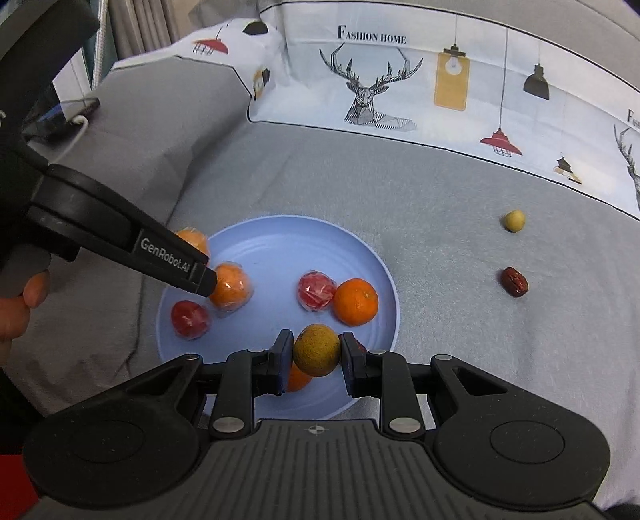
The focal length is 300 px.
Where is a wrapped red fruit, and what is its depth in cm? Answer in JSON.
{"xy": [316, 290], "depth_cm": 24.0}
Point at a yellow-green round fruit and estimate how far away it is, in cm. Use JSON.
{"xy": [317, 349], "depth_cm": 13.2}
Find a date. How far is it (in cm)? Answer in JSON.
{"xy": [515, 281], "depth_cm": 24.7}
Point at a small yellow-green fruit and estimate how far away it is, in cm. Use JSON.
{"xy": [514, 221], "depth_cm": 29.2}
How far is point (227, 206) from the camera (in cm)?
34.7
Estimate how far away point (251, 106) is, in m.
0.45
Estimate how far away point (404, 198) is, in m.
0.34
